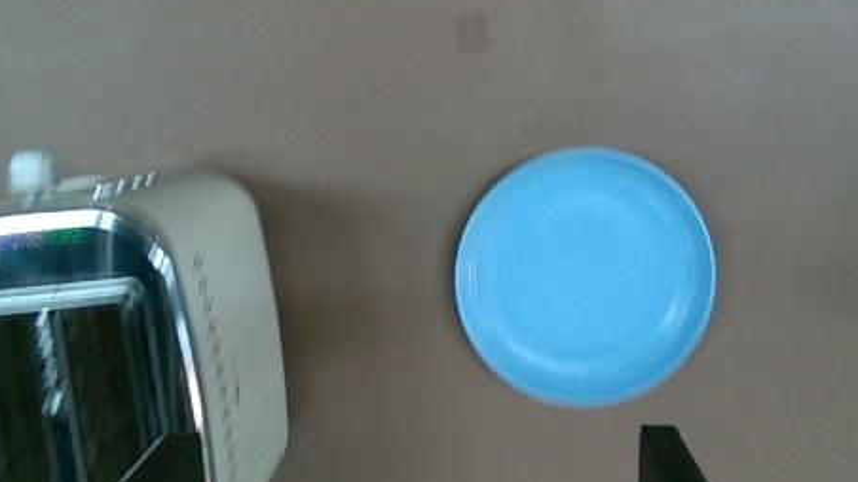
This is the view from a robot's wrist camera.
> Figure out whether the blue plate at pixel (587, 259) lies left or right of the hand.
Right.
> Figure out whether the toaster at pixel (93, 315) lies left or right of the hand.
Left.
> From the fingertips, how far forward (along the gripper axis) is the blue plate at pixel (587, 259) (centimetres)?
40.5 cm.
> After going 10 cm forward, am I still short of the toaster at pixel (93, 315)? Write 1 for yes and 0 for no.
1
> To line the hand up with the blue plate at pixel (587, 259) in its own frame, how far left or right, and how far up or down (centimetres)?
9.8 cm to the right, 4.4 cm down.
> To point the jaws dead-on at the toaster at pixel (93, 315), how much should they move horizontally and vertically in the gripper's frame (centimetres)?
20.3 cm to the left, 4.3 cm down.
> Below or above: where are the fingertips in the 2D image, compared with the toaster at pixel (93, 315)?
Below.
